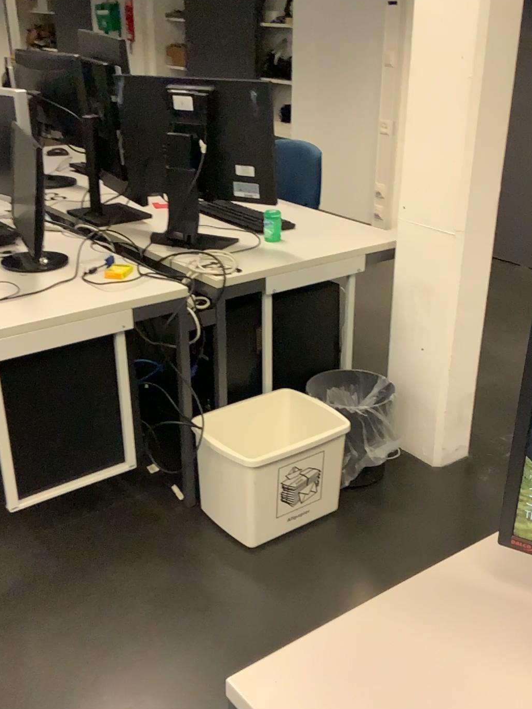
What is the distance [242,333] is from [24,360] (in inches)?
27.9

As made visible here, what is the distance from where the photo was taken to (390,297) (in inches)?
111

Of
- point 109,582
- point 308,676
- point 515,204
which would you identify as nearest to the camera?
point 308,676

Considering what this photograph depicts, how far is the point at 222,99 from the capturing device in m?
2.58

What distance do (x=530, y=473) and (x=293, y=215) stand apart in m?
2.12

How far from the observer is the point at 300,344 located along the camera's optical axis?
2.79 metres

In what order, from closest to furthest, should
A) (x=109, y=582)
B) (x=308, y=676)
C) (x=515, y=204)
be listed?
1. (x=308, y=676)
2. (x=109, y=582)
3. (x=515, y=204)

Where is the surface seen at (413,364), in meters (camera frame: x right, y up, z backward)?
(0.50, -0.03, -2.81)

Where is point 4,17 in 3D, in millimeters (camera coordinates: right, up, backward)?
(-1439, 1857, -4612)

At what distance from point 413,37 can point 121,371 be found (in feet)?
4.28

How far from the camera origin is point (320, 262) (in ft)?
8.65

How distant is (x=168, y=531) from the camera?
2.51 meters

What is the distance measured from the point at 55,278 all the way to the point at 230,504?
82 cm

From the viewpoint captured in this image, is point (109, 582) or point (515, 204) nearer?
point (109, 582)

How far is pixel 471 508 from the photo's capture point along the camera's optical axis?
8.61 ft

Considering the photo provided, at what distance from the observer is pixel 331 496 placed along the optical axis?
8.34ft

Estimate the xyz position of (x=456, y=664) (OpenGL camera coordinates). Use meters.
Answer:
(0.23, -0.38, -1.01)

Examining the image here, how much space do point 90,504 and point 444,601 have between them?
5.59ft

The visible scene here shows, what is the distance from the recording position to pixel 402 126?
8.56 feet

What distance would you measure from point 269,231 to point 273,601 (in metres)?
1.25

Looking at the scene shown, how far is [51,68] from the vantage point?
3.34 meters

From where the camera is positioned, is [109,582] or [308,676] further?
[109,582]
